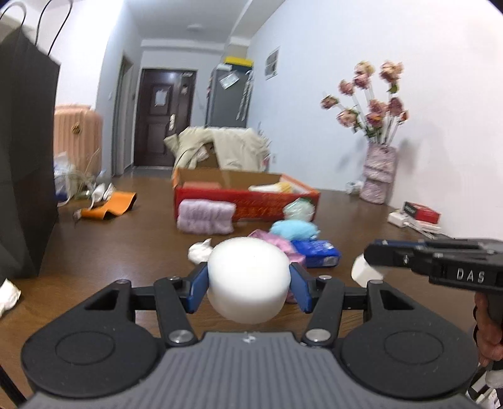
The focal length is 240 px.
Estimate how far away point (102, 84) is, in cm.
216.5
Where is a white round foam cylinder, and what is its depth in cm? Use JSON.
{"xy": [248, 280], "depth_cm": 12.7}
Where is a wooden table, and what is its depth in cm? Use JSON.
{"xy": [104, 245], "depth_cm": 32.4}
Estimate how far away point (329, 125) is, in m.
1.30
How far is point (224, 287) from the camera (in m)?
0.13
